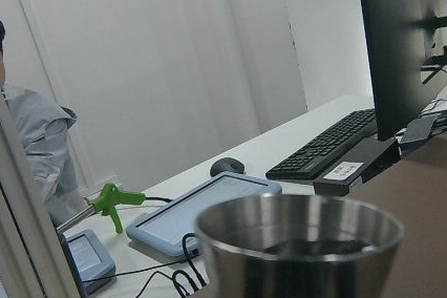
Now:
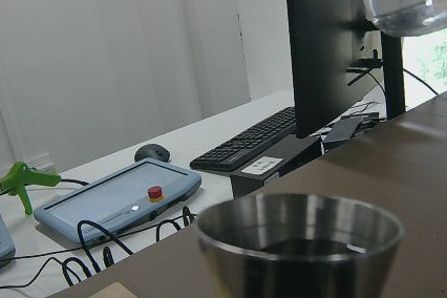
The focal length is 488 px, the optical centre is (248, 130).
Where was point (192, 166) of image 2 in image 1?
[269, 176]
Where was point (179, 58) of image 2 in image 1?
[234, 72]
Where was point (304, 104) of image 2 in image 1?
[384, 106]
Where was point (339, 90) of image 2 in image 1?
[415, 89]
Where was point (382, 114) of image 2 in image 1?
out of view
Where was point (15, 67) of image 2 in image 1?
[80, 95]
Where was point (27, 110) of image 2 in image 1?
[94, 135]
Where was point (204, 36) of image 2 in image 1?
[256, 49]
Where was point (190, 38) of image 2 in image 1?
[243, 52]
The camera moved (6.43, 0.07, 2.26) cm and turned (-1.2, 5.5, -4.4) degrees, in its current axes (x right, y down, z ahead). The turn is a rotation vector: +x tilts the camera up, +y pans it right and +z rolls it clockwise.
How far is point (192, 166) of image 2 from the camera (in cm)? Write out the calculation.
Same point in image 1: (269, 176)
Lens distortion: small
Without the rotation = (269, 176) rotated by (1.2, -5.5, 4.4) degrees = (219, 165)
Shift in x = 219 - 192 = 27 px
Pixels from centre = 219 - 248 = -29 px
Depth = (focal length * move right - pixels from centre * move ahead) / shift = (488 * 6.43 - (-29) * 2.26) / 27 = (3137.84 - (-65.54)) / 27 = 3203.38 / 27 = 118.6 cm
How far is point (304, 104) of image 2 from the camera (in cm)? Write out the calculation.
Same point in image 1: (384, 106)
Lens distortion: small
Without the rotation = (384, 106) rotated by (1.2, -5.5, 4.4) degrees = (337, 105)
Shift in x = 337 - 304 = 33 px
Pixels from centre = 337 - 248 = 89 px
Depth = (focal length * move right - pixels from centre * move ahead) / shift = (488 * 6.43 - 89 * 2.26) / 33 = (3137.84 - 201.14) / 33 = 2936.7 / 33 = 89.0 cm
